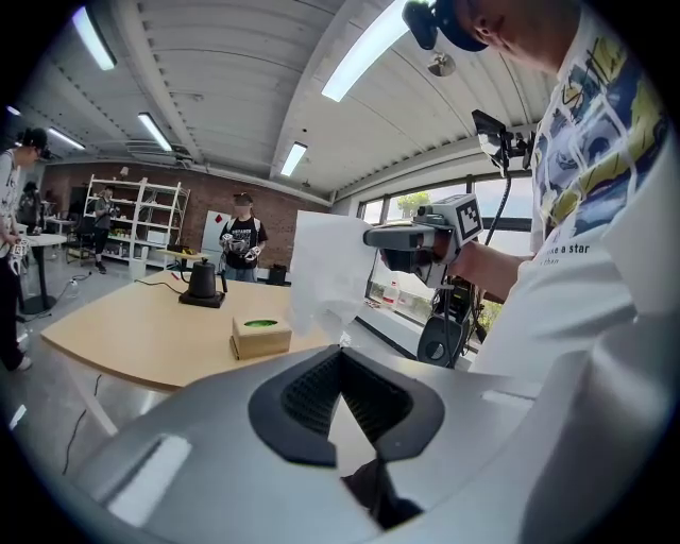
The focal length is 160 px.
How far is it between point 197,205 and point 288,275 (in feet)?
9.817

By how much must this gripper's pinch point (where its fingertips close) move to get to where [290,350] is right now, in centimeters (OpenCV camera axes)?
(-17.0, 21.6, 38.2)

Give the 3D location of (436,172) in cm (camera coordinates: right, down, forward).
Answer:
(137.1, -137.6, 186.1)

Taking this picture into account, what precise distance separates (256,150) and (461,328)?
4.159m

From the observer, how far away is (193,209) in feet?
9.651

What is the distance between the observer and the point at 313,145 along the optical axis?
7.476ft

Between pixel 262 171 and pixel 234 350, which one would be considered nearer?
pixel 234 350

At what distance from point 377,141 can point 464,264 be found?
2.536m

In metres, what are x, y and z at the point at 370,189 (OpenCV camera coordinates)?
(0.647, -1.670, 3.101)

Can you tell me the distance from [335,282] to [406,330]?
222.2 centimetres

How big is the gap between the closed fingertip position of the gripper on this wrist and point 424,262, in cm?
19.5

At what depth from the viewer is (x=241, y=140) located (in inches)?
87.63

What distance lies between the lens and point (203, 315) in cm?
52.5

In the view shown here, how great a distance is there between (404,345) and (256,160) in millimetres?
4512

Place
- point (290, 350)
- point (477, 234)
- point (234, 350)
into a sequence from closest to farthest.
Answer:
point (477, 234)
point (234, 350)
point (290, 350)

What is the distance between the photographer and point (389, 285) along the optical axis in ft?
8.173

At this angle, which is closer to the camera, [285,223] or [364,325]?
[364,325]

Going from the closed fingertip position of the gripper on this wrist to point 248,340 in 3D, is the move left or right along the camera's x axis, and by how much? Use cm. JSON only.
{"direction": "left", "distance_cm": 25.9}

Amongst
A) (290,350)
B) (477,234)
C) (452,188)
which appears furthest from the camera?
(452,188)

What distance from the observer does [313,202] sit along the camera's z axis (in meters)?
4.386

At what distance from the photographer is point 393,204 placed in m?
2.967

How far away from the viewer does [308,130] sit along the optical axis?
6.272 ft

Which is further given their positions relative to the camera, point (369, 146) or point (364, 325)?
point (364, 325)

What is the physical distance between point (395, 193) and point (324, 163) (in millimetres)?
1538

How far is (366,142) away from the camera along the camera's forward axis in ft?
6.635

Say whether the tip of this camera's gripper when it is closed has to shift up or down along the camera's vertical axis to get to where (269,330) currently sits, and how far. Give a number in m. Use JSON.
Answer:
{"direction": "down", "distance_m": 0.126}

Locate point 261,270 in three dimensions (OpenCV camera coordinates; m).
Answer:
(-2.056, 0.016, 4.033)
